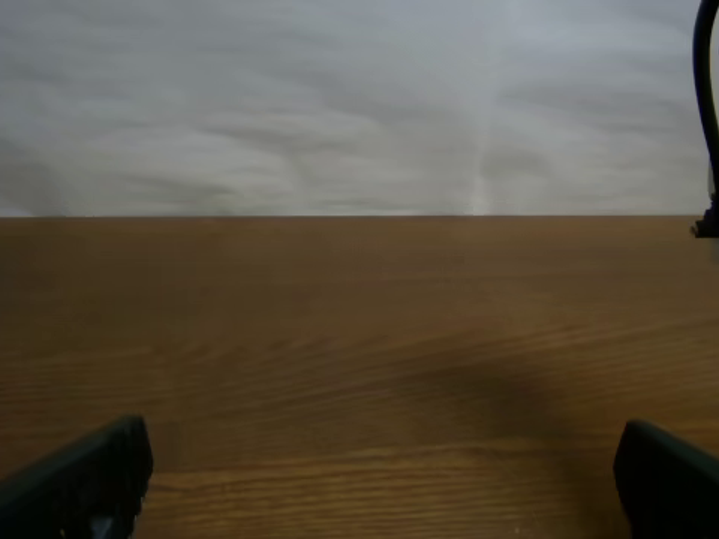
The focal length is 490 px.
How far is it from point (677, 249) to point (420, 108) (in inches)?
15.13

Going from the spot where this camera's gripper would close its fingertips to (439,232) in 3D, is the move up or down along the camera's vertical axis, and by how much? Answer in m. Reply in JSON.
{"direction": "up", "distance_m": 0.083}

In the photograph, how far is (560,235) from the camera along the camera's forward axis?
0.634 meters

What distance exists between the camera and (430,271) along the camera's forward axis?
0.531 metres

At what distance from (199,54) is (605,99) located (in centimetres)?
50.7

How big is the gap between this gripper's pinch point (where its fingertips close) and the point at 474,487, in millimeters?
228

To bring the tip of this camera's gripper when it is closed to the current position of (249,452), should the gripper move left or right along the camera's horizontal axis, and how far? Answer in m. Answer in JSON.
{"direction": "left", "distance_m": 0.073}

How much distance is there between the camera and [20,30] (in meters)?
0.508

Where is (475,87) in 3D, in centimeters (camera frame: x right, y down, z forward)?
(14.4, -22.6, 59.6)

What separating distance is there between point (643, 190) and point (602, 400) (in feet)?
1.530

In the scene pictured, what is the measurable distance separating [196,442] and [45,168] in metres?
0.438

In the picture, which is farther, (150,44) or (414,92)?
(414,92)

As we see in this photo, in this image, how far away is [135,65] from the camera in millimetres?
538

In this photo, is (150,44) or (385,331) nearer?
(385,331)

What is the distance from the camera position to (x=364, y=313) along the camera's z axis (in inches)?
17.80

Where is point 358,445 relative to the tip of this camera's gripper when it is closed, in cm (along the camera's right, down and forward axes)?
(-0.4, 7.9, 22.1)

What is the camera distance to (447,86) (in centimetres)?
59.1

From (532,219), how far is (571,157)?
98 mm

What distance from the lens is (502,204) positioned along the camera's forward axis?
2.240 feet

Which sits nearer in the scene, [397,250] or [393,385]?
[393,385]

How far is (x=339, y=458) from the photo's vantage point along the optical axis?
0.307 metres

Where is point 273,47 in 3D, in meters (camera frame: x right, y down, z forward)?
(-0.096, -0.249, 0.547)

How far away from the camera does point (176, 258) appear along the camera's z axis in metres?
0.530

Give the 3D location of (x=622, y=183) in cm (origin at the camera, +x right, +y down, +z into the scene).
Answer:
(38.3, -12.5, 69.1)

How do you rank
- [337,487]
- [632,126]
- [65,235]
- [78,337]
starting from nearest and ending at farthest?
1. [337,487]
2. [78,337]
3. [65,235]
4. [632,126]

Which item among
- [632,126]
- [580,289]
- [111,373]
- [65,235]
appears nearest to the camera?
[111,373]

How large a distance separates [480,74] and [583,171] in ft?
0.701
